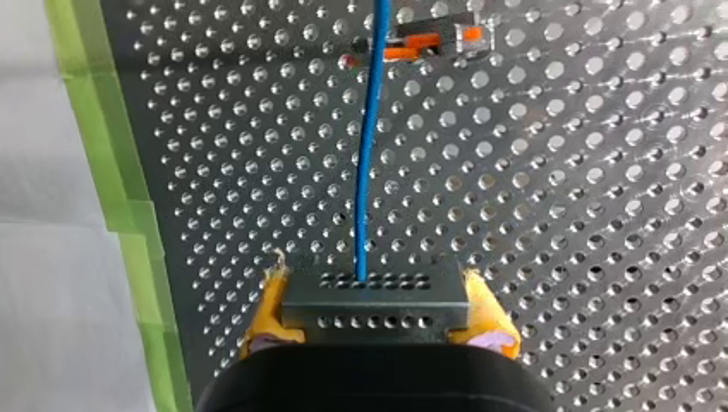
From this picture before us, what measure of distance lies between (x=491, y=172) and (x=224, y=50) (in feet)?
0.625

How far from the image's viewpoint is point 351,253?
0.358 metres

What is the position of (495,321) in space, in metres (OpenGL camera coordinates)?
(0.029, -0.023, -0.115)

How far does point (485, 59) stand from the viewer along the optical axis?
0.293 metres

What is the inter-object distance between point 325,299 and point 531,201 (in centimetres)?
22.7

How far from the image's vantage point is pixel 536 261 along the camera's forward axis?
32.0cm

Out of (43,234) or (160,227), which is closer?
(160,227)

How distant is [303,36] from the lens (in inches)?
12.64

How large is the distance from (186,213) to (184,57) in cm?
11.3

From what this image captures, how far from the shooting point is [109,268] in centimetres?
43.7

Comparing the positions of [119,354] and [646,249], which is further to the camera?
[119,354]

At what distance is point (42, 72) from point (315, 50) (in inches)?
8.88

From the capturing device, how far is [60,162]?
415 millimetres

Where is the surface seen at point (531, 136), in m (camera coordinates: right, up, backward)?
(0.095, 0.048, -0.298)

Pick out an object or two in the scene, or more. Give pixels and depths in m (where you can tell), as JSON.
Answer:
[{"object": "blue cable", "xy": [364, 155]}, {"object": "clip", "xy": [433, 42]}, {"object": "black connector", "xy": [375, 285], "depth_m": 0.116}]

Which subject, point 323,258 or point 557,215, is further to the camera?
point 323,258

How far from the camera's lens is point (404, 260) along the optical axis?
13.67 inches

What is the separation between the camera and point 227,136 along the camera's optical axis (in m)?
0.360
